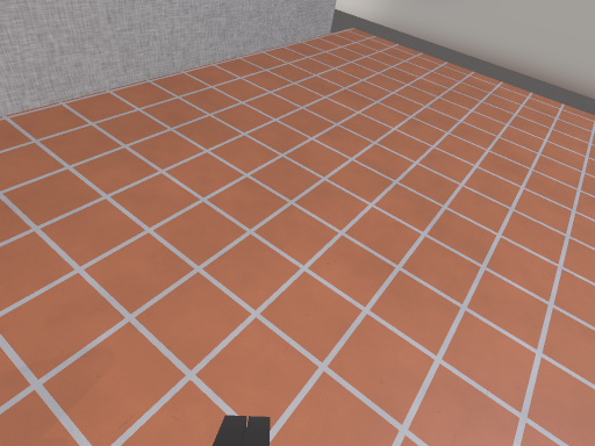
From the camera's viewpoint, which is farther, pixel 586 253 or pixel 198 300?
pixel 586 253

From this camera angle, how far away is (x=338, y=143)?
1.462 feet

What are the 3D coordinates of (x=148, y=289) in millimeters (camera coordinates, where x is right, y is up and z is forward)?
(-103, -46, 255)

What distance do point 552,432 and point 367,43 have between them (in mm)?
746

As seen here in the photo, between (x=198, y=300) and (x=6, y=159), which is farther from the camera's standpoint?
(x=6, y=159)

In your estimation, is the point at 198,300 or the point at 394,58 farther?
the point at 394,58

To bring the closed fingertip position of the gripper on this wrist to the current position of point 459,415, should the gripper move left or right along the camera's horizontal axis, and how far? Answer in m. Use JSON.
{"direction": "right", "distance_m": 0.113}

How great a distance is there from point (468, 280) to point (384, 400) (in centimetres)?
13.8

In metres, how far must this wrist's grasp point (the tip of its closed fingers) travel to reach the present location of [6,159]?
0.354

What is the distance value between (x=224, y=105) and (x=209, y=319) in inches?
12.42

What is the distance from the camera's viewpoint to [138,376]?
0.212 m

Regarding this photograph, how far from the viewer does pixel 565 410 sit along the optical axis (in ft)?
0.778

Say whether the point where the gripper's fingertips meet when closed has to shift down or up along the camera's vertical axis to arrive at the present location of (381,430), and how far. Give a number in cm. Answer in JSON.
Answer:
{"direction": "down", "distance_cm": 6.1}

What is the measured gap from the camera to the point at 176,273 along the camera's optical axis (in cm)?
26.9

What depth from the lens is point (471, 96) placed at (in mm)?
634

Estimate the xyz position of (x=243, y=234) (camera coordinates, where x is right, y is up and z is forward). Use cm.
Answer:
(-4.5, -0.9, 30.9)

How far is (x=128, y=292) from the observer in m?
0.252

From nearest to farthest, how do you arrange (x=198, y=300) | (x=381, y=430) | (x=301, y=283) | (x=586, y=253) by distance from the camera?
1. (x=381, y=430)
2. (x=198, y=300)
3. (x=301, y=283)
4. (x=586, y=253)

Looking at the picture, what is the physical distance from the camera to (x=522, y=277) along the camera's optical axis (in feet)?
1.059

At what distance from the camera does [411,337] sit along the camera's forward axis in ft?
0.852

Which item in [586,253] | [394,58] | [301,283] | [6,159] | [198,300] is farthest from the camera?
[394,58]

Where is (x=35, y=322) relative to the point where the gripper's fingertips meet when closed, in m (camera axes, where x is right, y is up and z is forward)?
(-0.146, -0.004, 0.120)

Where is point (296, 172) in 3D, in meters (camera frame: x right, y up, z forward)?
(-0.001, 0.053, 0.387)

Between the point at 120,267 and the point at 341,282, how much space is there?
16.3 centimetres

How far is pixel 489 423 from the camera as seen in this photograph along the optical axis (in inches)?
8.80

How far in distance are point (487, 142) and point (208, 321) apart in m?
0.454

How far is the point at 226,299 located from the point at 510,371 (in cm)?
20.2
